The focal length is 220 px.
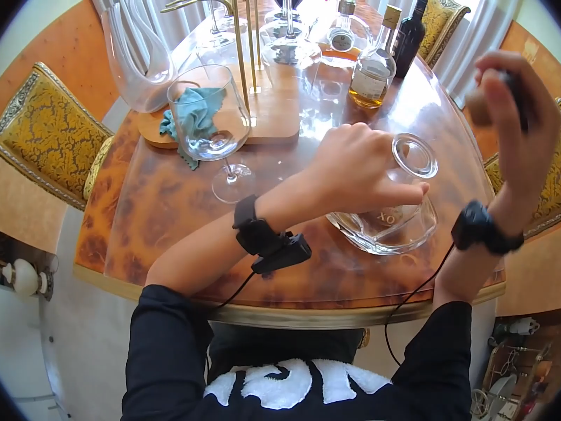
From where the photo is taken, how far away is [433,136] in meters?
0.428

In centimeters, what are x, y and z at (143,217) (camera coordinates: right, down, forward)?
(-26.0, 1.4, 35.1)

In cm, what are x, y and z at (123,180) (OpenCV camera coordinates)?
(-34.4, -6.5, 37.9)

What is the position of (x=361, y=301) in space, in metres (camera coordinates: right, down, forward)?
(0.128, 0.143, 0.302)

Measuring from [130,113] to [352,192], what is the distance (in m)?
0.620

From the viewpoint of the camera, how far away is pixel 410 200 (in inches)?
7.02

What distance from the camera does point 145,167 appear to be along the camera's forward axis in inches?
15.34

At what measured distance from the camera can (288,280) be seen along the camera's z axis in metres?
0.315

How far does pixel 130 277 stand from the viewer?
0.307 metres

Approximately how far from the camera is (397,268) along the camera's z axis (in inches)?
12.41

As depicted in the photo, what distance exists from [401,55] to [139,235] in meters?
0.817

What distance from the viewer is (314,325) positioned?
392mm

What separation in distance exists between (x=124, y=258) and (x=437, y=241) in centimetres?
59.1

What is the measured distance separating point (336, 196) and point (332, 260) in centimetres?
16.3

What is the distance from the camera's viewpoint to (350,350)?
461mm

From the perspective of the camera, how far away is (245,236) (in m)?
0.211
